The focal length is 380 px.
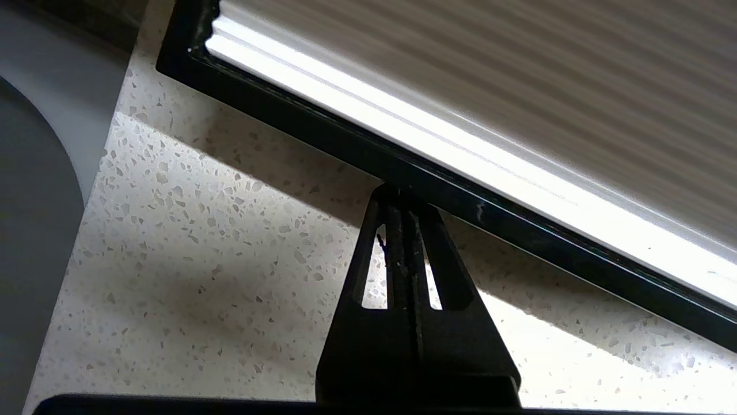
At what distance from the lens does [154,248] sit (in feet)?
0.597

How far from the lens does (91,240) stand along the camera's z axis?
18.5cm

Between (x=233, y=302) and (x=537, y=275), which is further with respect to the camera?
(x=233, y=302)

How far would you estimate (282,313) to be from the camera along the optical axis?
181mm

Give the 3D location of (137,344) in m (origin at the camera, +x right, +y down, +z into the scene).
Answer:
(-0.120, 0.069, 0.199)

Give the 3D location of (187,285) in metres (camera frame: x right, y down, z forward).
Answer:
(-0.087, 0.036, 0.185)

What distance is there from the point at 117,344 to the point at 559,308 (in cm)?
21.7

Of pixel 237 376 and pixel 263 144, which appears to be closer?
pixel 263 144

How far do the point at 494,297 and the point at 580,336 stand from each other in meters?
0.038

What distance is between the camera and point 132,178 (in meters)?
0.173

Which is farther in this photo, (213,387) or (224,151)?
(213,387)

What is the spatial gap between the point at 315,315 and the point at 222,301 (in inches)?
1.84

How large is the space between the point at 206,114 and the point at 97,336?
138 millimetres

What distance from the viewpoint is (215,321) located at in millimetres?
188

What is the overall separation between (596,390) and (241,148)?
7.19 inches

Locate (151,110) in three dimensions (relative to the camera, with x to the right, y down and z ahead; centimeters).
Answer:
(-9.2, -4.3, 16.2)

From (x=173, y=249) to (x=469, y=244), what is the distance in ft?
0.444

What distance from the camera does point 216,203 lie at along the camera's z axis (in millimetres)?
171

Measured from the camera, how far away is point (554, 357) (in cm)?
16.1

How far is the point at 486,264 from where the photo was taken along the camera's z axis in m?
0.152

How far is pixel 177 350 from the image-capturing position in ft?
0.644
